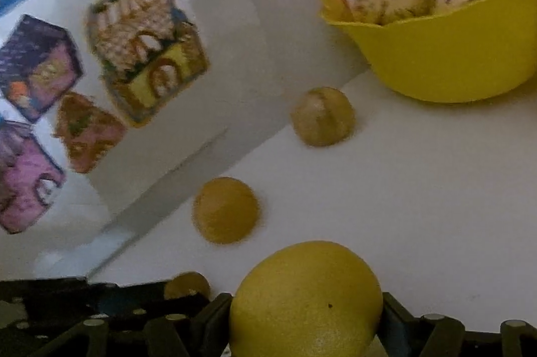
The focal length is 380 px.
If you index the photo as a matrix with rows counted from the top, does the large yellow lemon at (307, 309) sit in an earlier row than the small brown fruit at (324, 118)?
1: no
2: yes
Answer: 1
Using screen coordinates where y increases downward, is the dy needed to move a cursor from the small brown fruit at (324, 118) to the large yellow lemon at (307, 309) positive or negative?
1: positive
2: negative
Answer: 1
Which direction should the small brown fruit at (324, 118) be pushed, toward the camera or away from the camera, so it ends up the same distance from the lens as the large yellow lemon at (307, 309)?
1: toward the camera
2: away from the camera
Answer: 1
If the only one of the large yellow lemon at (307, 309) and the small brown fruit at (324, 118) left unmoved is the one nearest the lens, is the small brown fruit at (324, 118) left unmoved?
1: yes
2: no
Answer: 2
